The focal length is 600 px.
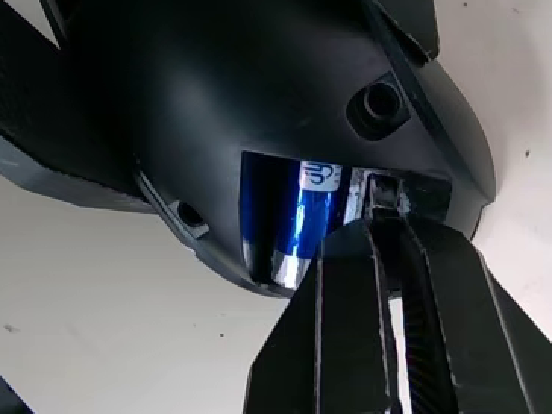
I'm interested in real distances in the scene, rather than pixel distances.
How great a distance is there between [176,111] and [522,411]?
0.218 ft

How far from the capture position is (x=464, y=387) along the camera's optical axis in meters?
0.061

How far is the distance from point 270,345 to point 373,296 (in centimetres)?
1.5

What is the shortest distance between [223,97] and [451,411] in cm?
5.6

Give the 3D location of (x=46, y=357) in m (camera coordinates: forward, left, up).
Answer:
(0.170, 0.063, -0.041)

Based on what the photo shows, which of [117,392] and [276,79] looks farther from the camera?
[117,392]

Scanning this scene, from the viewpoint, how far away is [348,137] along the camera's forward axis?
90 mm

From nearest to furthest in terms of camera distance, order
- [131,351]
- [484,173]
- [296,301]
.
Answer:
[296,301] < [484,173] < [131,351]

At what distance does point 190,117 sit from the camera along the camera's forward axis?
0.315 feet

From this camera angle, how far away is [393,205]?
10.4 cm

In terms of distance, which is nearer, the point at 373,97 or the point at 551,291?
the point at 373,97

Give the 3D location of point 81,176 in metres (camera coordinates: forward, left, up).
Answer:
(0.102, 0.032, 0.005)

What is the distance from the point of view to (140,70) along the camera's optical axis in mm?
97

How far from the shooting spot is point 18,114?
0.312ft

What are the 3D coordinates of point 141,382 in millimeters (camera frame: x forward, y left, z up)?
(165, 36, -47)

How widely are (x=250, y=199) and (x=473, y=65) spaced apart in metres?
0.049

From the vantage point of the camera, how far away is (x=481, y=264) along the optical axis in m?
0.084

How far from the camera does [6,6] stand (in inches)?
3.92

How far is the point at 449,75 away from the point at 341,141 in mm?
34

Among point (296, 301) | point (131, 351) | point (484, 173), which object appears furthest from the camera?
point (131, 351)

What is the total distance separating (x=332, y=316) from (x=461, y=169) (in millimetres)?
38

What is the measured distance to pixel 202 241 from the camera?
0.360 ft

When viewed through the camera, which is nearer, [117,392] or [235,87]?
[235,87]
